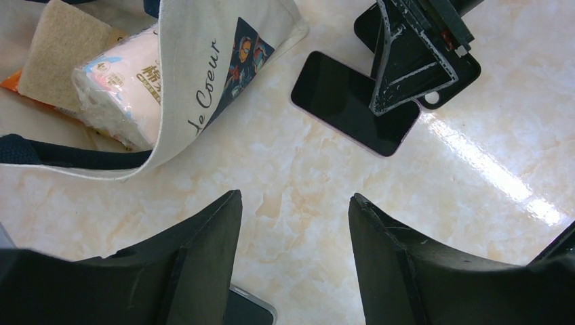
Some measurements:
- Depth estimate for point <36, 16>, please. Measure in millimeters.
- 309 millimeters or so.
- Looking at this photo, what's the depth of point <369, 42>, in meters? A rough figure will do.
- Looks like 0.37 meters.
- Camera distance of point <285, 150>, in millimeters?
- That's 375 millimeters.
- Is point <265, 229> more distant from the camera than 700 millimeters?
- No
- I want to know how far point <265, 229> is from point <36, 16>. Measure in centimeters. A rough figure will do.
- They're about 34 centimeters apart.
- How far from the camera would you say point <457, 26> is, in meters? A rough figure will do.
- 0.22 meters from the camera.
